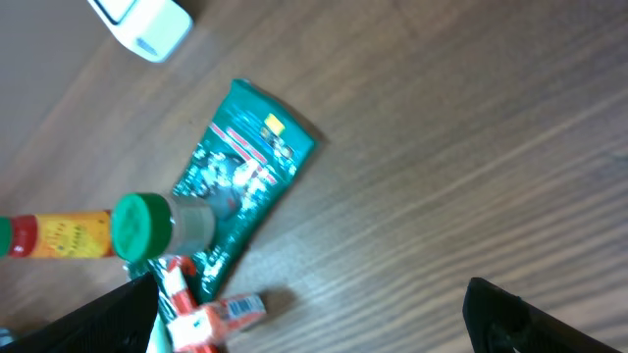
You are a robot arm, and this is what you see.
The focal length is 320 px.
Query: Would the left-right distance between the green pouch located at (256, 146) and the yellow label located at (75, 236) start shrinking if the green pouch located at (256, 146) rolled toward the left of the picture?
Result: yes
Query: If a vertical crop line were drawn between the green pouch located at (256, 146) and the yellow label located at (75, 236), which side, left or right, should you keep to retain the yellow label located at (75, 236)?
Result: left
